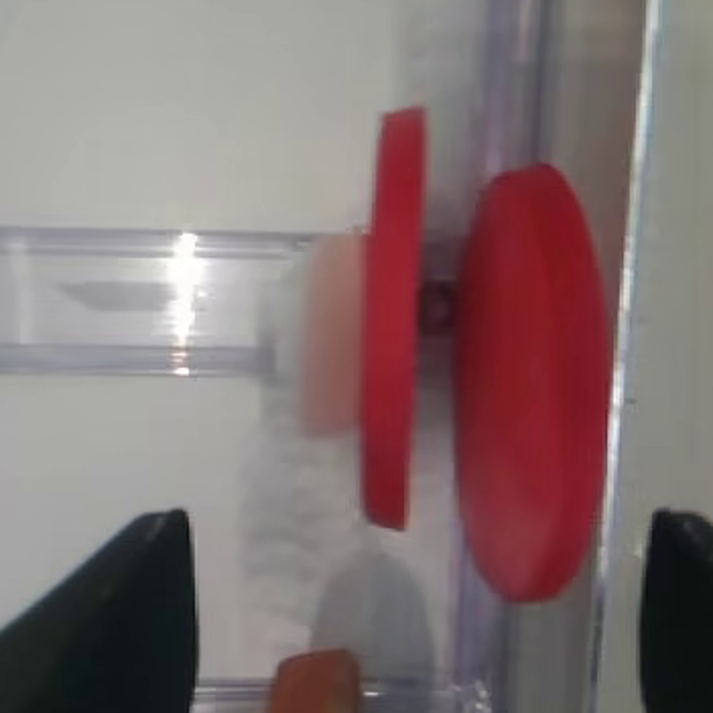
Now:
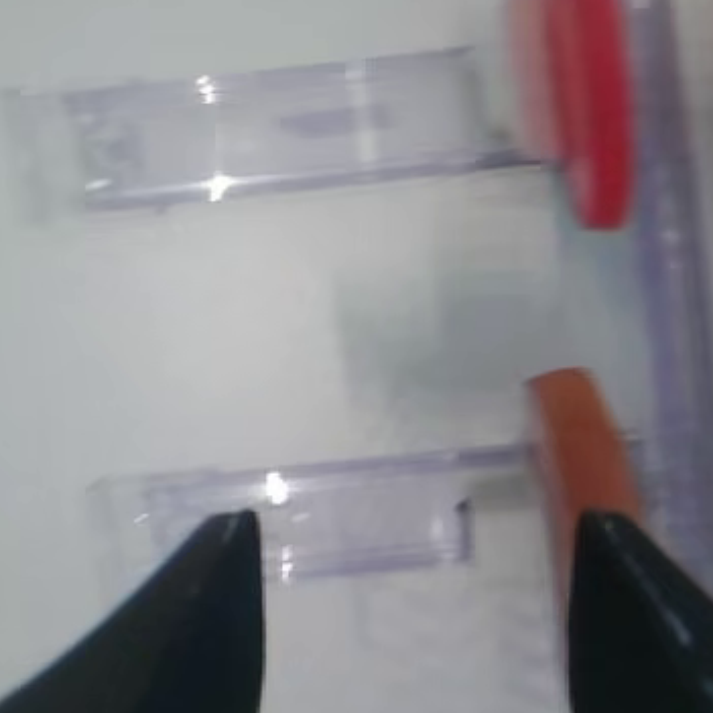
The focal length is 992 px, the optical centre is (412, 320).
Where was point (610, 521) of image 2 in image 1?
on the gripper
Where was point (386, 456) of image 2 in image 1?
hidden
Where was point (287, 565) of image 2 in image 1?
out of view
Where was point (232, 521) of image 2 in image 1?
on the gripper
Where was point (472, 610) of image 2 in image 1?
out of view
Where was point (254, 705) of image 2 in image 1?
on the gripper
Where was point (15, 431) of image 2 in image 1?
out of view
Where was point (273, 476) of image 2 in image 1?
out of view
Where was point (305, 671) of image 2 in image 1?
out of view
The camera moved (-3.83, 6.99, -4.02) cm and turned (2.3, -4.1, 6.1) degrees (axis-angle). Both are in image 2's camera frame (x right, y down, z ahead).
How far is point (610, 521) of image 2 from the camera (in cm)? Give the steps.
Match in image 1: it moves with the camera, so can't triangulate
Depth by eye ≈ 11.3 cm
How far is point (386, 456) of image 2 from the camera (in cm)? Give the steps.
Match in image 1: hidden, so can't triangulate
Depth by eye ≈ 29.3 cm
